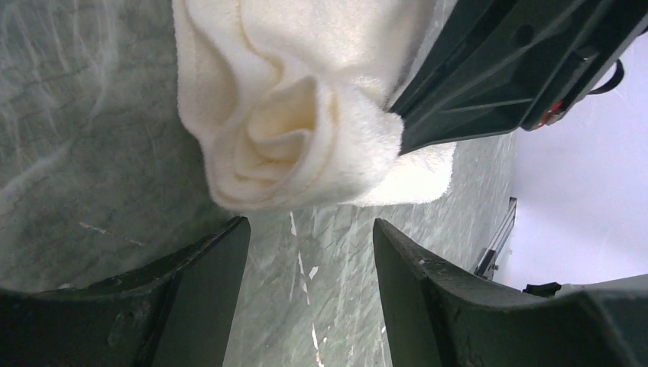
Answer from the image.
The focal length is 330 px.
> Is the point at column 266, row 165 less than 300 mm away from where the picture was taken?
yes
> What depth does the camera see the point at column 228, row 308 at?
121 mm
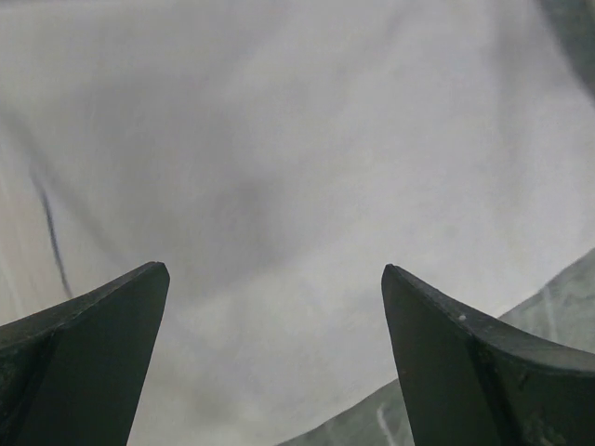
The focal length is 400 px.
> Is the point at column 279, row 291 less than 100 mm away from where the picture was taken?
no
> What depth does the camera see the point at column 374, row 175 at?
307 mm
